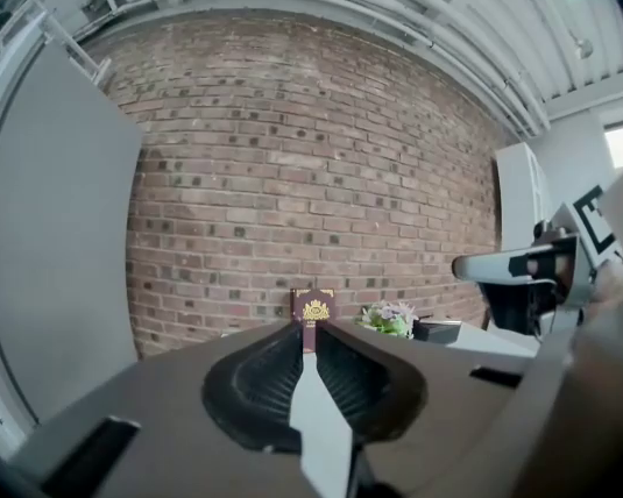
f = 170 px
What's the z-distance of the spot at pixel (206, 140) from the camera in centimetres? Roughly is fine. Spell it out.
fifty-four centimetres
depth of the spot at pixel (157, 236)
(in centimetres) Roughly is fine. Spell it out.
fifty-three centimetres
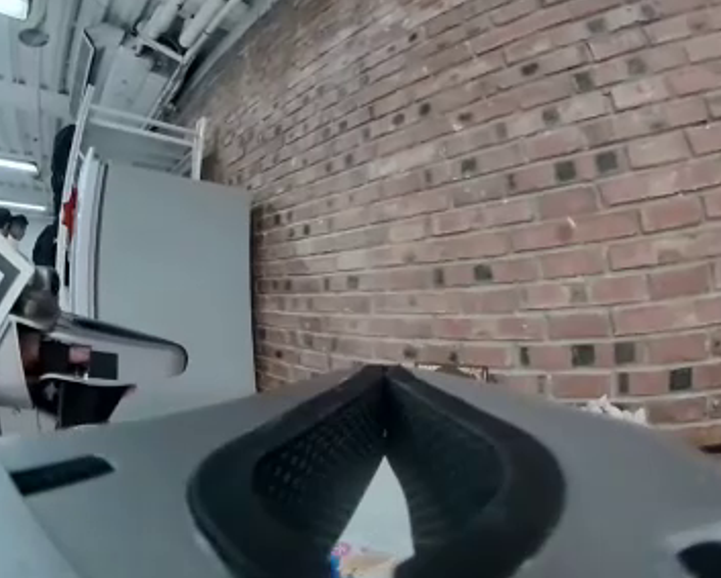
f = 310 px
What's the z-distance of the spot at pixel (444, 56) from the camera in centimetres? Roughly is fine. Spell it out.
sixty centimetres
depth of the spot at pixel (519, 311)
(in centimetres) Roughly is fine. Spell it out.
fifty-seven centimetres
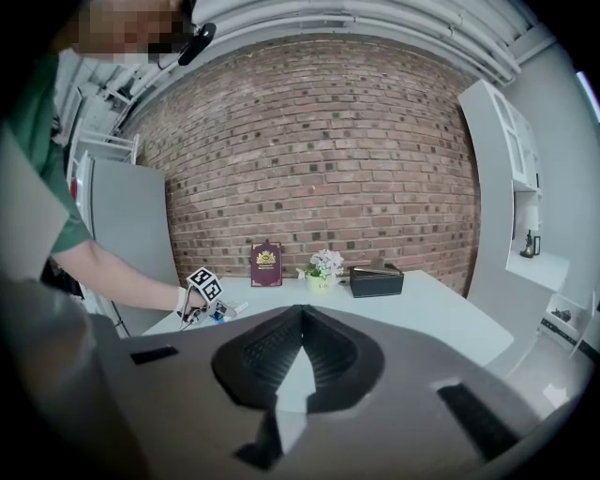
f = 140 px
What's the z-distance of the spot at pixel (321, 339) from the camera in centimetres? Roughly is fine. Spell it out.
eight centimetres
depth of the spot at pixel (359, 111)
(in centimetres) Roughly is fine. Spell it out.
fifty-nine centimetres
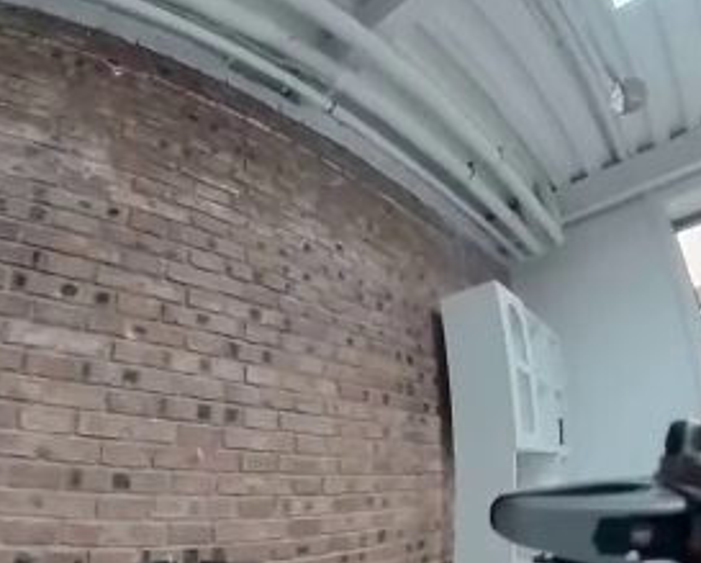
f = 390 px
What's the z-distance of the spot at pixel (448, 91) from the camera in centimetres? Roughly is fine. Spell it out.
two hundred eight centimetres
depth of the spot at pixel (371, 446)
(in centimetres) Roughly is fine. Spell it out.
one hundred twenty-six centimetres
